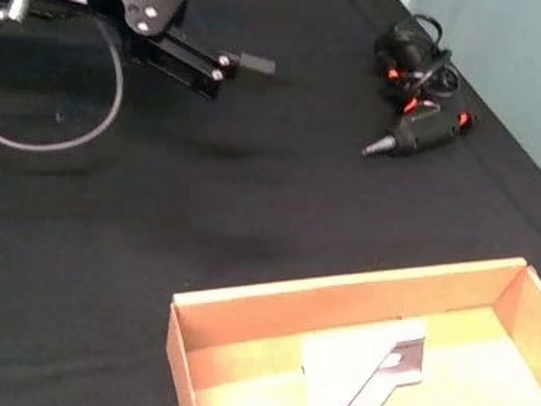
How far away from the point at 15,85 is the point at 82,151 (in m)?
0.07

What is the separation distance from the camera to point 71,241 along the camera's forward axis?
0.991 feet

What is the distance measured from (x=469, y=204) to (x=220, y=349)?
0.23 metres

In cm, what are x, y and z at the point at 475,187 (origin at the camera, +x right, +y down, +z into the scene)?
(15.4, -1.2, 42.2)

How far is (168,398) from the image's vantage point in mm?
254

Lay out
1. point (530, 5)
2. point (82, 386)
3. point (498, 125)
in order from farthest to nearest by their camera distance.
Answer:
point (530, 5) → point (498, 125) → point (82, 386)

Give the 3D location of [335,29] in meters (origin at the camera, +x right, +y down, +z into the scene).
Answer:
(0.061, -0.164, 0.543)

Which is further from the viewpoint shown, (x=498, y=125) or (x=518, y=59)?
(x=518, y=59)

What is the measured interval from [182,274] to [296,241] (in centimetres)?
7.5

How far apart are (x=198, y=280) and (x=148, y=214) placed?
5.3 centimetres

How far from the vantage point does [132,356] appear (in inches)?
10.40

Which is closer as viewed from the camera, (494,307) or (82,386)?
(82,386)

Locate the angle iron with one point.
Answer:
(376, 380)

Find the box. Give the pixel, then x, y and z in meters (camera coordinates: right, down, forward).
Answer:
[180, 386], at (-0.040, 0.081, 0.246)

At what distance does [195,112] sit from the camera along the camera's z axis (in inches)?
15.93

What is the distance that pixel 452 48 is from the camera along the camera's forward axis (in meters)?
0.98

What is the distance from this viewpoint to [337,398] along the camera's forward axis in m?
0.14

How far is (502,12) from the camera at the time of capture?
0.87 metres

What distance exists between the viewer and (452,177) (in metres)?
0.42
